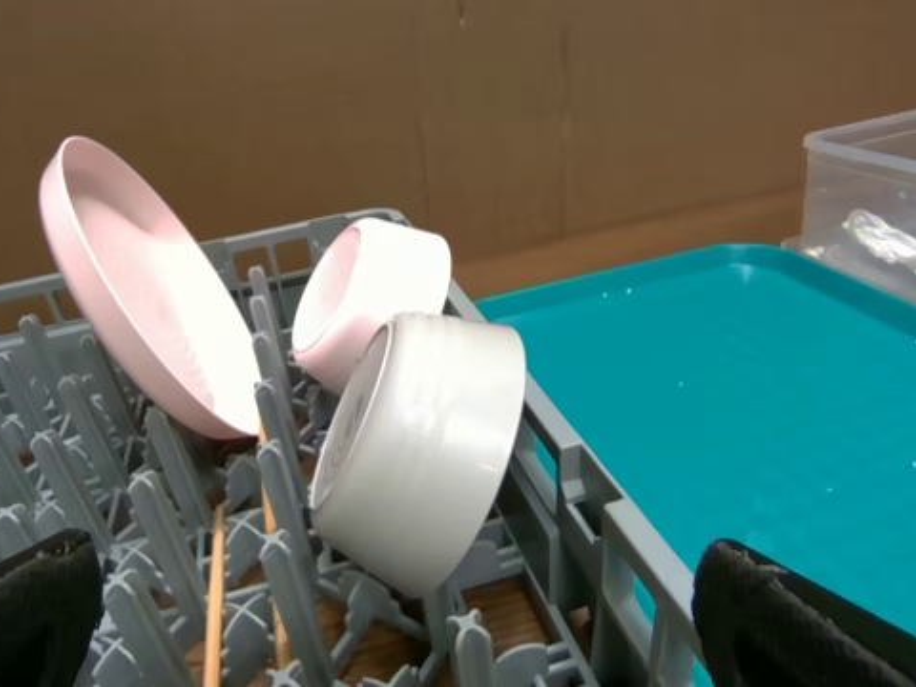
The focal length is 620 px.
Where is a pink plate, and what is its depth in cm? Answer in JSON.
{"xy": [155, 298], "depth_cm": 37.1}
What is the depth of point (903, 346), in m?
0.41
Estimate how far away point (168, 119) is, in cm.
52.8
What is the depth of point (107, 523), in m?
0.34
